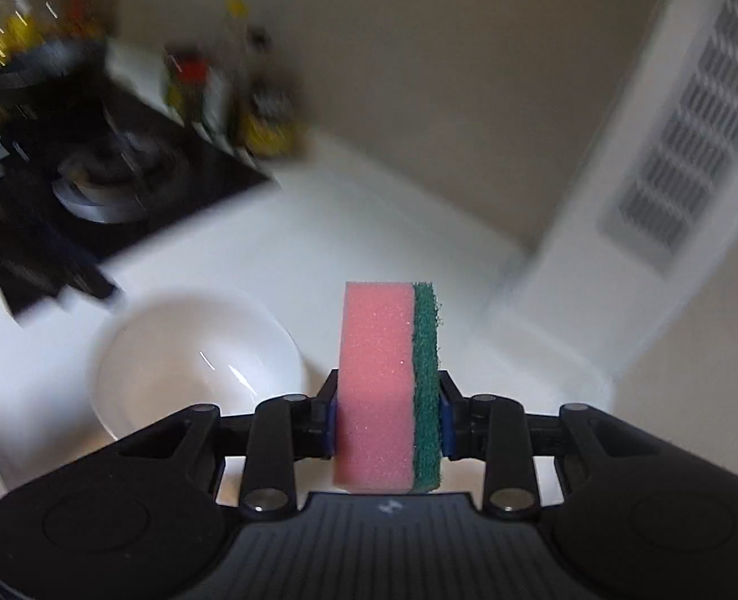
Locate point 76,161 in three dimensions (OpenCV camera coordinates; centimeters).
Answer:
(-41.9, -18.6, 46.9)

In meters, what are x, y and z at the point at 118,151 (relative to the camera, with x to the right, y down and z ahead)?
(-0.348, -0.198, 0.481)

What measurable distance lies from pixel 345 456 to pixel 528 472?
57 mm

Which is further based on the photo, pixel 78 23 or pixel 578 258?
pixel 78 23

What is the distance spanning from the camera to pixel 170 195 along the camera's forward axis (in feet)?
1.673

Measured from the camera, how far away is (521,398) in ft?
1.418

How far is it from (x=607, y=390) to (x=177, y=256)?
497 millimetres

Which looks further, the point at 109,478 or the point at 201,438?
the point at 201,438

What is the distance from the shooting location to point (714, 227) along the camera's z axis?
10.92 inches

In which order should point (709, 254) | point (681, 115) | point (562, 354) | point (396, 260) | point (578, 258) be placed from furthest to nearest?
point (396, 260) → point (562, 354) → point (578, 258) → point (709, 254) → point (681, 115)

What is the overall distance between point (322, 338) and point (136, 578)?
1.271 feet

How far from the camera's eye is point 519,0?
0.382 m

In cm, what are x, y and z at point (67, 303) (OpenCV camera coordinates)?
(-31.8, 0.8, 36.1)

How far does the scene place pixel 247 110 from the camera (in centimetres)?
58.7

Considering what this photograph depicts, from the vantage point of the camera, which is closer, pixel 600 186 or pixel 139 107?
pixel 600 186

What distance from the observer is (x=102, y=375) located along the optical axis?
0.266 metres

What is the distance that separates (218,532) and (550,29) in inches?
20.97

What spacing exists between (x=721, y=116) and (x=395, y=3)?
0.427m

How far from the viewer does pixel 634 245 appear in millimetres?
336

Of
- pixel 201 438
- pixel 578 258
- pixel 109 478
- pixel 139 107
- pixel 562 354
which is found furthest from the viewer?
pixel 139 107

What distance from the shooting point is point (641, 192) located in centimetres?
30.7

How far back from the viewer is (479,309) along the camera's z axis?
511 mm

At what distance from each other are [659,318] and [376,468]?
0.379m
